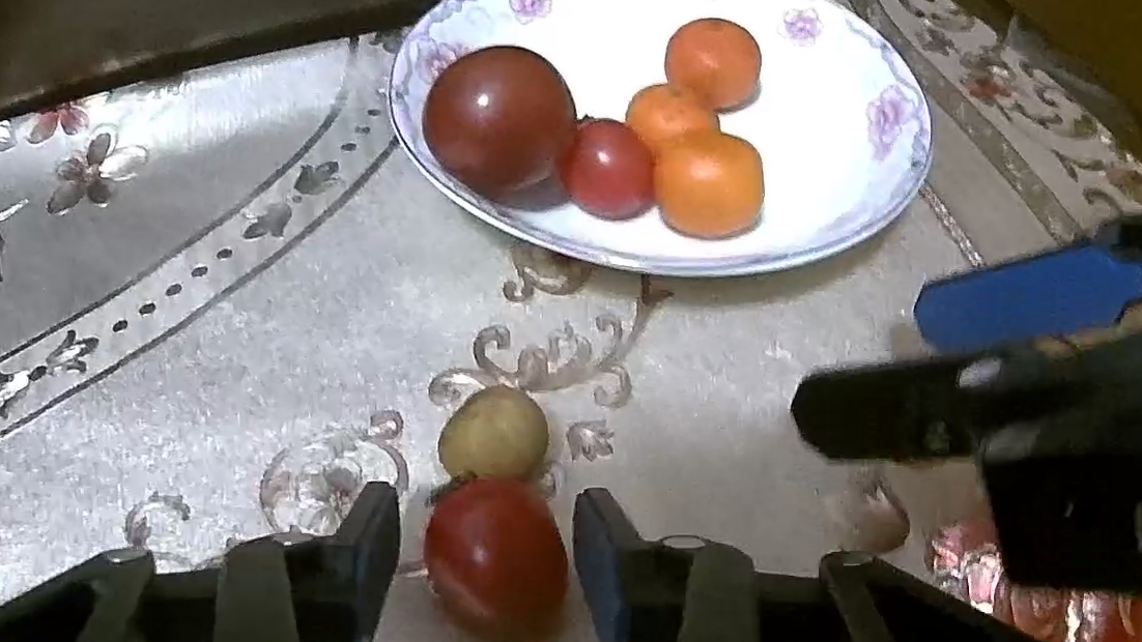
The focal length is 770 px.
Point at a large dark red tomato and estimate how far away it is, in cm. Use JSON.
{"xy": [501, 121], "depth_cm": 20.0}
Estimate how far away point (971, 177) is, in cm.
24.5
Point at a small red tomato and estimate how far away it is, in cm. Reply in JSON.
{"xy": [609, 168], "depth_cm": 21.6}
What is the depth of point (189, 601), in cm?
9.2
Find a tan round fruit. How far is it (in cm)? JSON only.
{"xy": [492, 432], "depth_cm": 17.1}
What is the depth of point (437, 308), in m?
0.223
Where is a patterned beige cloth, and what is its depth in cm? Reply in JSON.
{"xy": [117, 331], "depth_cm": 22.1}
